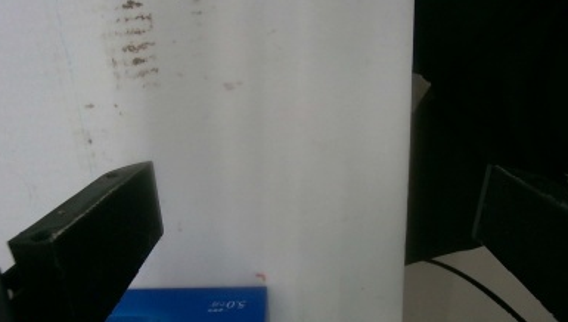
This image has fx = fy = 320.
Q1. Range to the blue box seen at (x=194, y=313)?
A1. 11.1 inches.

Q2. Need the farther of the point at (x=343, y=269) and the point at (x=286, y=56) from the camera.
A2. The point at (x=343, y=269).

Q3. How much is the distance from the blue box seen at (x=194, y=313) to the point at (x=362, y=285)?
A3. 6.5 inches.

Q4. Please determine whether the point at (x=263, y=34) is closer to the camera than the point at (x=362, y=285). True or false?
A4. True.

Q5. Find the depth of the point at (x=195, y=166).
A5. 11.7 inches.

